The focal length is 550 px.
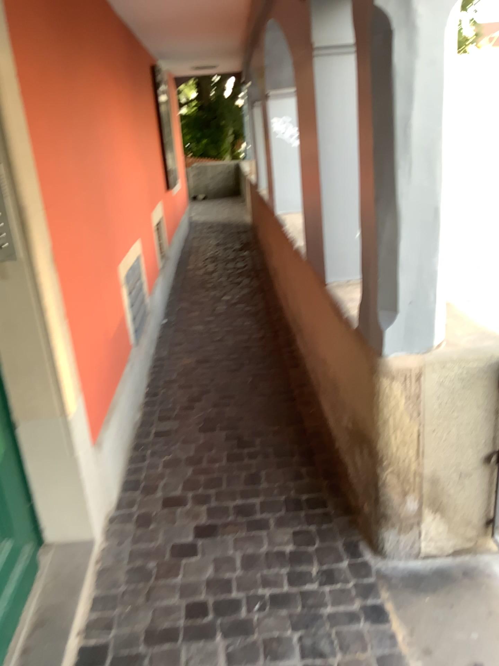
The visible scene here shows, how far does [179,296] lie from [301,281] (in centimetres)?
201

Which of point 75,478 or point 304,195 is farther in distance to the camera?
point 304,195

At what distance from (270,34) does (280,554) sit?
3.44 metres

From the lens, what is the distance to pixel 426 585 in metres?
1.81

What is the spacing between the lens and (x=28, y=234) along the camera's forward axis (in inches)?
66.3

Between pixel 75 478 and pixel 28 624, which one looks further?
pixel 75 478

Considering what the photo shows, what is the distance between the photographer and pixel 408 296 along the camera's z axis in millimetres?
1605

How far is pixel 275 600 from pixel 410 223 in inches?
49.0

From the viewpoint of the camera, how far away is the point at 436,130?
1.48 metres

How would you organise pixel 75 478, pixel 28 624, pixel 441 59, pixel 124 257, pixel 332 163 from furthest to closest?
pixel 124 257 → pixel 332 163 → pixel 75 478 → pixel 28 624 → pixel 441 59

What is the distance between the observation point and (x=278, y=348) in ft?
12.2

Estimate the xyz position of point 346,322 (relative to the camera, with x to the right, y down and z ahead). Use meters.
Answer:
(0.35, -0.03, 2.06)

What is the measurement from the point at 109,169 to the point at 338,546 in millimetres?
2254

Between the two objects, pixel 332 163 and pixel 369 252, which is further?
pixel 332 163

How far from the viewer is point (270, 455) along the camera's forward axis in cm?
256

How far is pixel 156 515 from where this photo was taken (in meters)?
2.21

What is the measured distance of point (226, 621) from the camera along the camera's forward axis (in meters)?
1.70

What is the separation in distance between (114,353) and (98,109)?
1.29 m

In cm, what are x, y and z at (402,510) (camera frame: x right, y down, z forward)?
(51, 59, 183)

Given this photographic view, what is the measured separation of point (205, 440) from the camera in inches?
107

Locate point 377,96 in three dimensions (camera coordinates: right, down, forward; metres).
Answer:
(0.33, -0.62, 1.46)

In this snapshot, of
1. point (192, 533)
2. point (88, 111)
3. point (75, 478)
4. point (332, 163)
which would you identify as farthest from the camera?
point (88, 111)

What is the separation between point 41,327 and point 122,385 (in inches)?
40.4
